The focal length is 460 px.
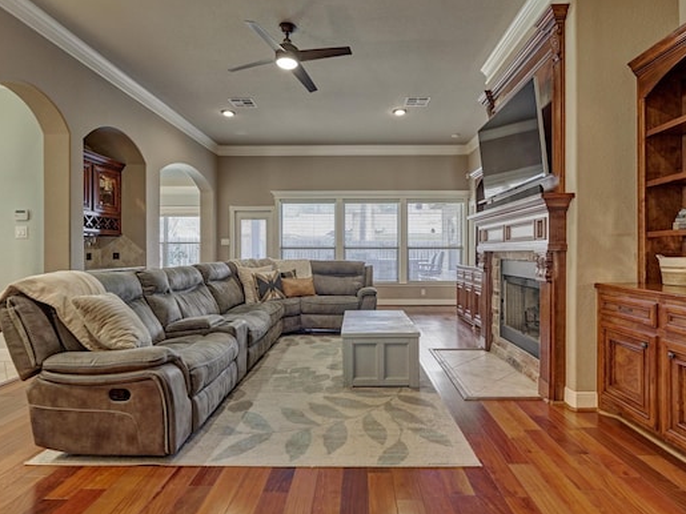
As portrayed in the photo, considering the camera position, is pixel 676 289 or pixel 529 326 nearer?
pixel 676 289

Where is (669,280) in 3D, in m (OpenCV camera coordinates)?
(2.05, 0.15, 2.81)

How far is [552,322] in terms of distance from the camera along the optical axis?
3.25 m

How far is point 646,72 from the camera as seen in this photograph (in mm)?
2942

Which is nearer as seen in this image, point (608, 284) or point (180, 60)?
point (608, 284)

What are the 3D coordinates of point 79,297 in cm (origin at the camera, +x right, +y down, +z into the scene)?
(-153, 23, 270)

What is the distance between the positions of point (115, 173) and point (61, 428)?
397cm

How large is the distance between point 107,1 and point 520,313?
14.6 feet

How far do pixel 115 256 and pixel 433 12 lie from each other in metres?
4.74

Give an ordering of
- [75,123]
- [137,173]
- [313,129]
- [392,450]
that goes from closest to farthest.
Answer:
[392,450]
[75,123]
[137,173]
[313,129]

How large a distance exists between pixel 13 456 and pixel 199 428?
0.96 metres

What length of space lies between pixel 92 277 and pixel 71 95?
7.67 feet

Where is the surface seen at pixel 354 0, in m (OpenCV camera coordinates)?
(0.10, -2.04, 3.59)

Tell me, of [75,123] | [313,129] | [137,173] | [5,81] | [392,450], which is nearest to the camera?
[392,450]

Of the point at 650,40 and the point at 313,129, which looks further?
the point at 313,129

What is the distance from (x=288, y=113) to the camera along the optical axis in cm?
646

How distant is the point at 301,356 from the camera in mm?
4565

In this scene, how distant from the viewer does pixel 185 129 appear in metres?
6.96

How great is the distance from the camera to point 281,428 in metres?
2.88

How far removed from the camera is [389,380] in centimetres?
358

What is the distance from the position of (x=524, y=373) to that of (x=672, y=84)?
95.8 inches

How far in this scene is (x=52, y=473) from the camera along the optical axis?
7.84 feet

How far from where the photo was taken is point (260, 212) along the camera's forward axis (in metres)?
8.45
